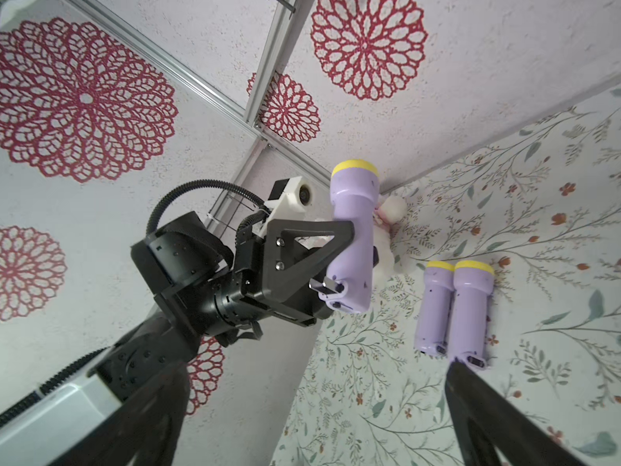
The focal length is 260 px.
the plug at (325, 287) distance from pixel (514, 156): 16.1 inches.
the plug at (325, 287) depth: 7.6 inches.
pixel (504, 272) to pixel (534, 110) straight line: 11.0 inches.
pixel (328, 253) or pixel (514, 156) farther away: Pixel (514, 156).
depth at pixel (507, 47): 14.8 inches.
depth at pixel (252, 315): 9.8 inches.
